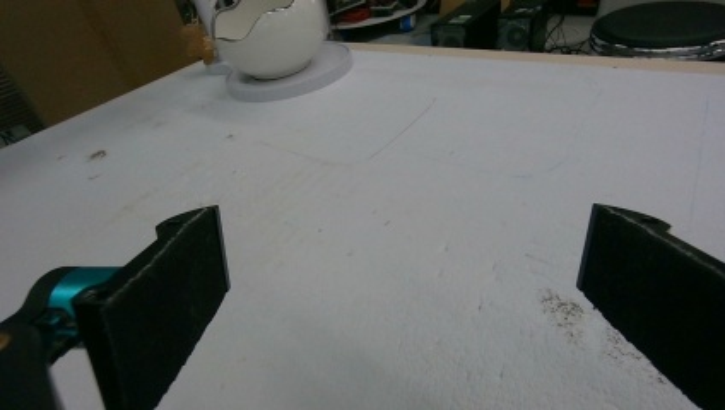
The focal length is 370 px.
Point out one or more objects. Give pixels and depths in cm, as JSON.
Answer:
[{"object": "white eggshell-shaped bowl", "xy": [269, 40], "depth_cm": 39.8}]

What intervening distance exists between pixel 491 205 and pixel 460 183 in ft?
0.098

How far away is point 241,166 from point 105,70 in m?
1.739

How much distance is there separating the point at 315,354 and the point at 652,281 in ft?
0.466

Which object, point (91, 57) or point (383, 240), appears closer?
point (383, 240)

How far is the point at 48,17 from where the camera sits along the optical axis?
56.11 inches

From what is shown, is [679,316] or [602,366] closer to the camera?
[679,316]

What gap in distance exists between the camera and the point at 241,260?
0.766 ft

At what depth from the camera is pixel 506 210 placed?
22.7 cm

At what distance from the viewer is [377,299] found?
0.193 metres

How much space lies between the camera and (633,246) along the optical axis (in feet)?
0.244

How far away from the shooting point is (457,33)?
1531 mm

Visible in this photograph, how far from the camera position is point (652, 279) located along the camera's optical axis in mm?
71

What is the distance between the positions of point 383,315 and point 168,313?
0.130 metres

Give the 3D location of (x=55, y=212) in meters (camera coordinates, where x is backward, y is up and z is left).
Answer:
(-0.322, -0.006, 0.268)

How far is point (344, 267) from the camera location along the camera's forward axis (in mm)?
215

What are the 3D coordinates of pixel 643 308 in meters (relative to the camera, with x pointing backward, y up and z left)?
(-0.073, -0.020, -0.056)

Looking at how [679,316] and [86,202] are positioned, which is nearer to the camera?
[679,316]
